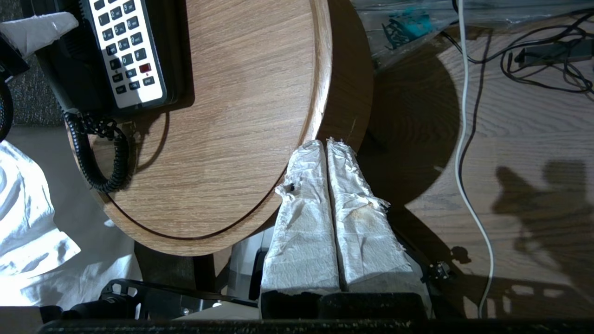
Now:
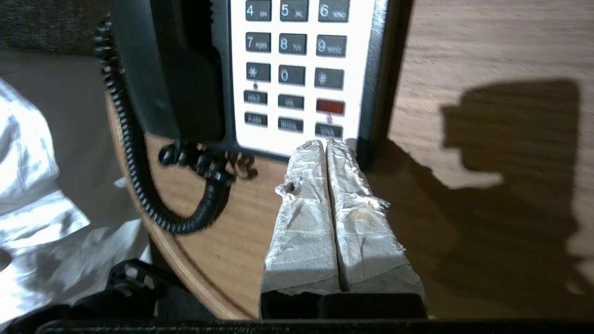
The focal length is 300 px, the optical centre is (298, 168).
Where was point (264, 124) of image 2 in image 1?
[124, 91]
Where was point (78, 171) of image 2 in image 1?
[72, 212]
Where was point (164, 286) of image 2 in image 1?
[144, 291]
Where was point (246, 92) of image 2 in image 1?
[113, 77]
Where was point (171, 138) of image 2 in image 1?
[77, 109]
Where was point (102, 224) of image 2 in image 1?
[97, 259]
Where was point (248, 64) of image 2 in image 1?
[110, 61]
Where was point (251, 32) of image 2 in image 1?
[107, 45]
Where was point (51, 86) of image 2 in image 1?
[47, 149]
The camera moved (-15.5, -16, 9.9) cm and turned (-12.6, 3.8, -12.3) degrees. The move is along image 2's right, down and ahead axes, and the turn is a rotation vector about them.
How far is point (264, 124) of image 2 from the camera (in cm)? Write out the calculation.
Match in image 1: (124, 91)
Lens distortion: small
Without the rotation = (124, 91) rotated by (12.6, -3.8, 12.3) degrees = (108, -34)
Disparity in y = -34 − 124 = -158 px
Pixels from centre = -34 − 168 = -202 px
Depth = (focal length × move down − pixels from centre × move ahead) ÷ disparity = (300 × (-16) − (-202) × 9.9) ÷ (-158) = (-4800 − (-1999.8)) ÷ (-158) = -2800.2 ÷ (-158) = 17.7 cm
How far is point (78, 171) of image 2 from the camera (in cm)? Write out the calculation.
Match in image 1: (72, 212)
Lens distortion: small
Without the rotation = (72, 212) rotated by (12.6, -3.8, 12.3) degrees = (39, 92)
Disparity in y = 92 − 171 = -79 px
Pixels from centre = 92 − 168 = -76 px
Depth = (focal length × move down − pixels from centre × move ahead) ÷ disparity = (300 × (-16) − (-76) × 9.9) ÷ (-79) = (-4800 − (-752.4)) ÷ (-79) = -4047.6 ÷ (-79) = 51.2 cm
